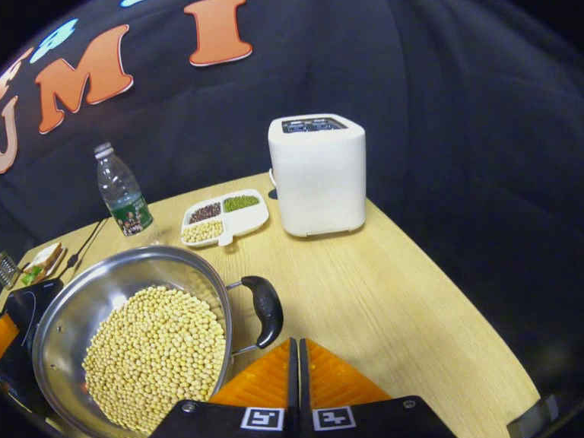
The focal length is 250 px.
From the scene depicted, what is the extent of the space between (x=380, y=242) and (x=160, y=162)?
2.039ft

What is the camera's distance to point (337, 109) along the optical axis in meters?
0.676

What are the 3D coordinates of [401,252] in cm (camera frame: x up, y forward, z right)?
(-4.8, 28.8, 14.1)

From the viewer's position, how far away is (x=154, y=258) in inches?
9.70

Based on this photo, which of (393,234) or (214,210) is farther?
(214,210)

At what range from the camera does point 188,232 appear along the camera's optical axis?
37.7 centimetres

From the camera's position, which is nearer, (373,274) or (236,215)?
(373,274)

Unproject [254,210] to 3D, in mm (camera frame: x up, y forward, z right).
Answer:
(17, 410, -64)

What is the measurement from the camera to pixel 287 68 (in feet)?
1.895

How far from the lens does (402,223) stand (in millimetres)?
832

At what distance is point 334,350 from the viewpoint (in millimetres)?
186

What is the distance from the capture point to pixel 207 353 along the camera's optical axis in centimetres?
17.4

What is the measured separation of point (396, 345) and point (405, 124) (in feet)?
2.527

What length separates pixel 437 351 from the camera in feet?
0.523

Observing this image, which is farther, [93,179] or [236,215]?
[93,179]

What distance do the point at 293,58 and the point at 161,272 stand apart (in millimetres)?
698

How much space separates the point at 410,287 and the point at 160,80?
757 mm

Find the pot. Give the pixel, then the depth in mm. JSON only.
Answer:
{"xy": [96, 299], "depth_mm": 217}
